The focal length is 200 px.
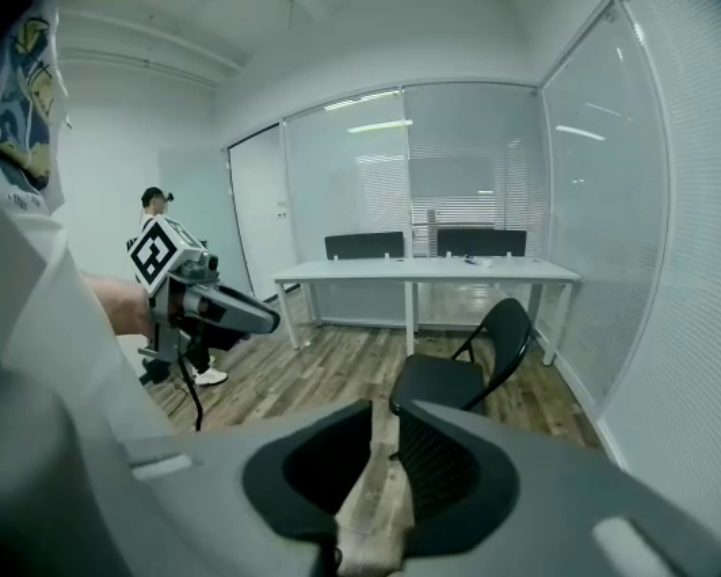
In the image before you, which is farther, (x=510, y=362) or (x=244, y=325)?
(x=510, y=362)

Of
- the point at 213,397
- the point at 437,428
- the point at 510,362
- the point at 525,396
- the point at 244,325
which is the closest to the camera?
the point at 437,428

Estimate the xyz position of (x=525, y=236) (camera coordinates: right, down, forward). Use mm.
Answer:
(1411, -481, 1422)

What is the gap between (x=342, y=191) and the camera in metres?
1.910

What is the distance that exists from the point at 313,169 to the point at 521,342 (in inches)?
87.47

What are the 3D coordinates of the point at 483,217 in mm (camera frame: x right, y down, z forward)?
(1052, -639, 1548)

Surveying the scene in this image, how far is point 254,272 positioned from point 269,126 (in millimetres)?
1800

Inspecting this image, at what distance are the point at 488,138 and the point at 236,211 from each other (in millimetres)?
2929

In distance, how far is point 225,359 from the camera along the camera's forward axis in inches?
73.64

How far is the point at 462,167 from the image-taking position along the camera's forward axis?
1.488 m

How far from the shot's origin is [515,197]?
139.9 cm

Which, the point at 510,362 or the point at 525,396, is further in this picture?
the point at 525,396

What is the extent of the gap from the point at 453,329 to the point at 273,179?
2.584m

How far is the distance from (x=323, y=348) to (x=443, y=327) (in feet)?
4.090

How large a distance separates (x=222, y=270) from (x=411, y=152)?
2.506m

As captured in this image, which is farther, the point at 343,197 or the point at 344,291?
the point at 344,291

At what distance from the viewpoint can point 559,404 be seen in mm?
822

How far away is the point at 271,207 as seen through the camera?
223.8cm

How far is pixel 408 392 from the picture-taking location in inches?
31.26

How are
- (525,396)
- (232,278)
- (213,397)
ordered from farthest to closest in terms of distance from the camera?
(232,278) → (213,397) → (525,396)

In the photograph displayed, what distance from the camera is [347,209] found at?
6.376 feet

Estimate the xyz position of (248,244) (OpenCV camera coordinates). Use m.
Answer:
(-1.467, -0.585, 2.522)

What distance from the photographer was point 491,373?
4.136ft
